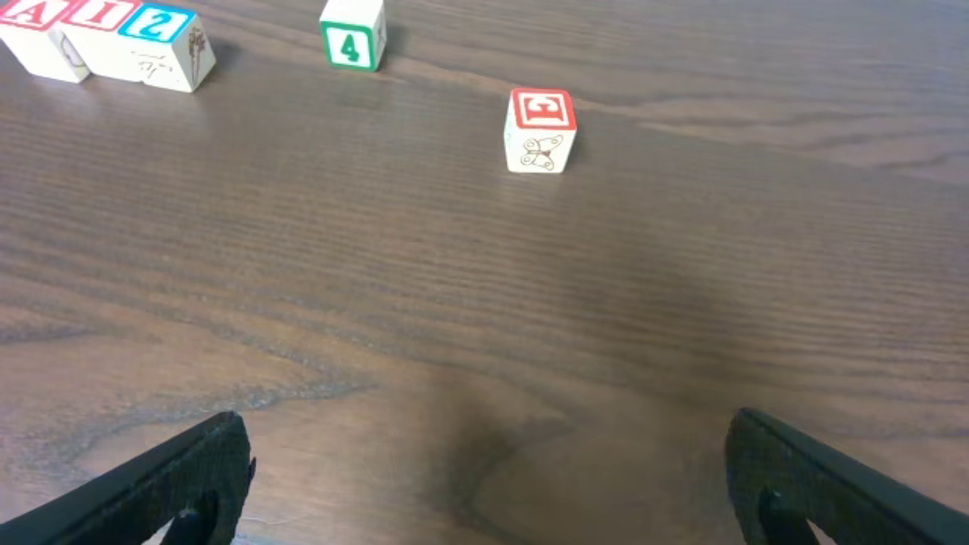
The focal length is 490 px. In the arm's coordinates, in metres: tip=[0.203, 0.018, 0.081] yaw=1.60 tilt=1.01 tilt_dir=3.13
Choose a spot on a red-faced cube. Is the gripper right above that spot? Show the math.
Red-faced cube: pixel (539, 123)
Where the gripper would land: (460, 514)
Offset right in the picture ≈ 0.032 m
Offset up in the picture ≈ 0.167 m
Picture right, in the arm's axes = (cos(yaw), sin(yaw)) = (cos(1.60), sin(1.60)) = (-0.029, 1.000)
Picture up, in the arm's axes = (-sin(yaw), cos(yaw)) = (-1.000, -0.029)
Move = offset right * picture right + offset up * picture up = 0.032 * (-0.029, 1.000) + 0.167 * (-1.000, -0.029) = (-0.168, 0.027) m
Goal = tip + move = (0.203, 0.018) + (-0.168, 0.027) = (0.035, 0.045) m
Distance to move = sqrt((-0.168)^2 + 0.027^2) = 0.170 m
Lined up (within 0.02 m)? 0.170 >= 0.02, so no
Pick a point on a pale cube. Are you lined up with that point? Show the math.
Pale cube: pixel (162, 32)
Where the gripper would land: (460, 514)
Offset right in the picture ≈ -0.160 m
Offset up in the picture ≈ 0.213 m
Picture right, in the arm's axes = (cos(yaw), sin(yaw)) = (cos(1.60), sin(1.60)) = (-0.029, 1.000)
Picture up, in the arm's axes = (-sin(yaw), cos(yaw)) = (-1.000, -0.029)
Move = offset right * picture right + offset up * picture up = -0.160 * (-0.029, 1.000) + 0.213 * (-1.000, -0.029) = (-0.208, -0.166) m
Goal = tip + move = (0.203, 0.018) + (-0.208, -0.166) = (-0.005, -0.148) m
Distance to move = sqrt((-0.208)^2 + (-0.166)^2) = 0.266 m
Lined up (within 0.02 m)? 0.266 >= 0.02, so no
